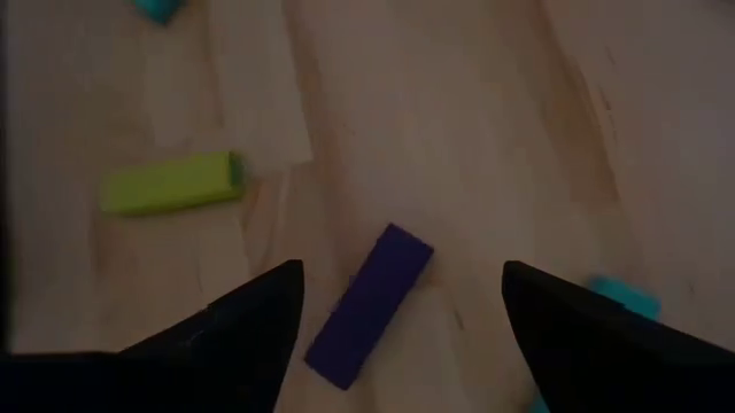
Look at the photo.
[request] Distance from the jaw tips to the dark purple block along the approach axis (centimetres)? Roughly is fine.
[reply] 5 cm
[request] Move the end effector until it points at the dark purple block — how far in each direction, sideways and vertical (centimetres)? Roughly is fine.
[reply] 1 cm left, 4 cm down
